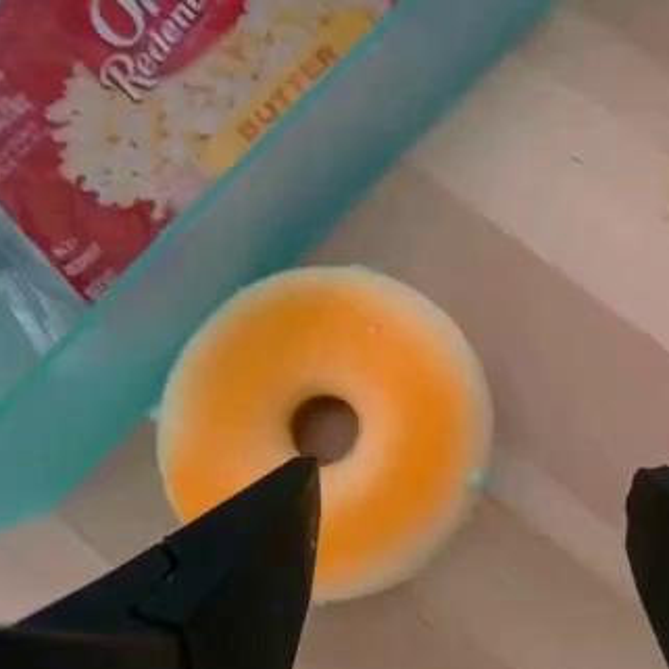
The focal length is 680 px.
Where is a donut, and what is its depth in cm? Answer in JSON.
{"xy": [324, 426], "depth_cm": 17.3}
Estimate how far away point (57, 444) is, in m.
0.160
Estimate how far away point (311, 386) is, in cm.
16.7
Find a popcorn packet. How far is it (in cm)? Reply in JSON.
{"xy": [107, 126], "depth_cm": 19.2}
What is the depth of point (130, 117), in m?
0.192
